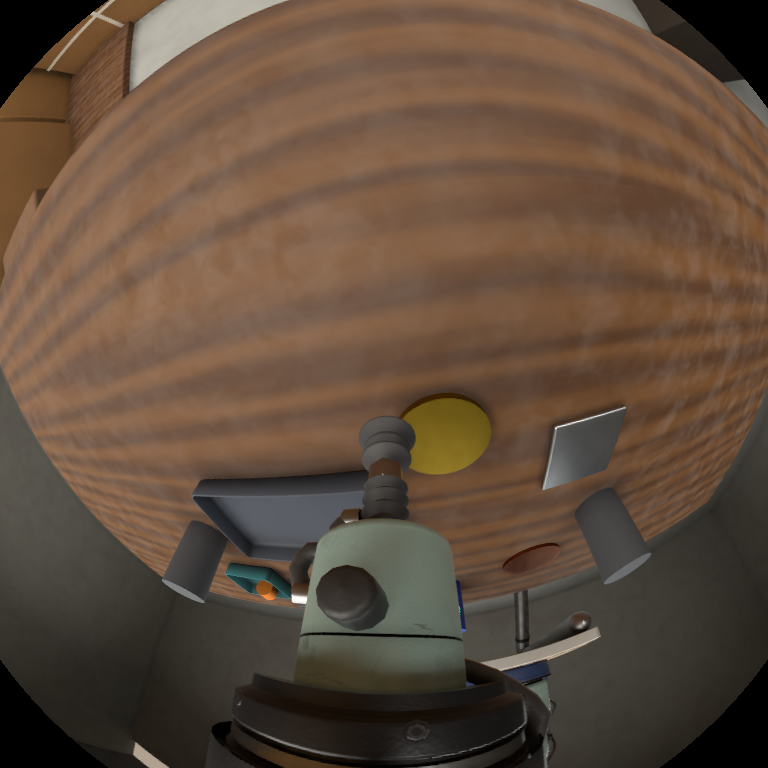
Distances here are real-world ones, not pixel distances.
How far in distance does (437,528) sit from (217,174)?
0.393 m

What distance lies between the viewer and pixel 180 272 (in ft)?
0.541

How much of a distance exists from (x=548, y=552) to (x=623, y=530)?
15.7 cm

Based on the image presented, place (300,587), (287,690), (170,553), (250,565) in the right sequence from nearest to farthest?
(287,690) → (300,587) → (250,565) → (170,553)

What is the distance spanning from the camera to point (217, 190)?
0.138 meters

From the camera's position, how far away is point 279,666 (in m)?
2.370

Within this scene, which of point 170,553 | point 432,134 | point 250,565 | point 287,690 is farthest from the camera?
point 170,553

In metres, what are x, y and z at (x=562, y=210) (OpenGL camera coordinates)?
(0.120, 0.116, -0.140)

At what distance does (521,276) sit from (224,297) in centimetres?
20.6

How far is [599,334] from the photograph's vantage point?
0.592ft

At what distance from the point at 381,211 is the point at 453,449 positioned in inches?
7.29

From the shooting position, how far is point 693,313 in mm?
159

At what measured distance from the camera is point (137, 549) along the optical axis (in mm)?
479

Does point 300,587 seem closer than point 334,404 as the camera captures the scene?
Yes

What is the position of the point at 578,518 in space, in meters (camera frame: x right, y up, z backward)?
(0.256, -0.177, -0.285)

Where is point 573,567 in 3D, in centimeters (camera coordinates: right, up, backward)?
(38.6, -37.3, -40.4)

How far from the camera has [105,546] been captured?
2396mm

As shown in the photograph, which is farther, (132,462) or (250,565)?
(250,565)

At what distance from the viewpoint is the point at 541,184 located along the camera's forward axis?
0.133 meters

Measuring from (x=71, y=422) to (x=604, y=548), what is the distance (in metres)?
0.772

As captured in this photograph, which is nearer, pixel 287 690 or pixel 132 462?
pixel 287 690

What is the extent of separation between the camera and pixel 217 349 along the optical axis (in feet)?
0.642

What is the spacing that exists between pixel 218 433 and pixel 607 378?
1.189 feet
